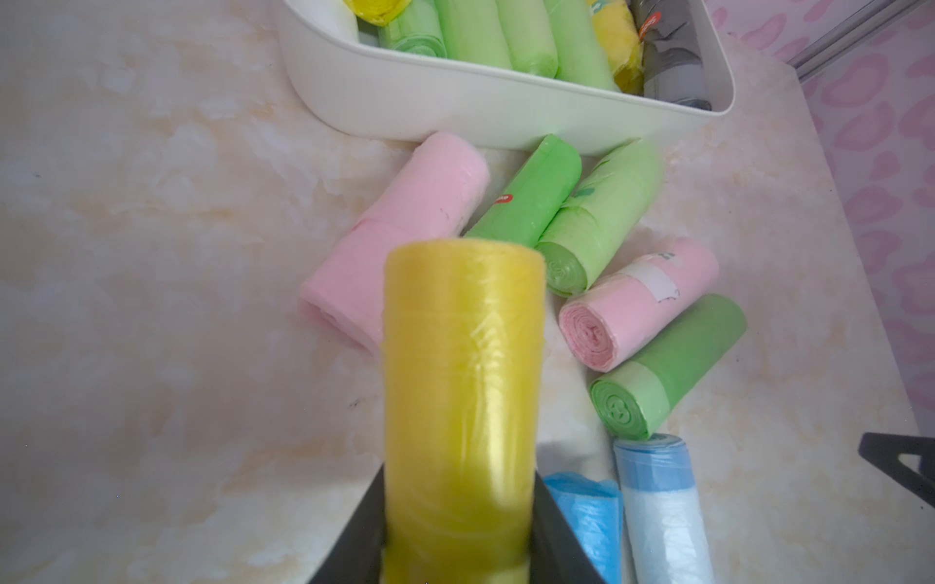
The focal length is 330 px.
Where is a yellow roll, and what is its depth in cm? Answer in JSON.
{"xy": [462, 353], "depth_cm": 6.3}
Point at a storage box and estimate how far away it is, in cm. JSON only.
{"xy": [456, 100], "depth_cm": 20.2}
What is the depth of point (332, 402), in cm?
18.4
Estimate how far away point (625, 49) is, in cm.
27.6
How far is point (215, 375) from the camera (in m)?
0.168
